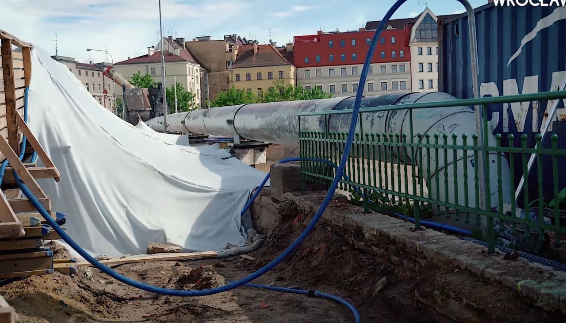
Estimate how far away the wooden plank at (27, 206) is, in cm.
475.8
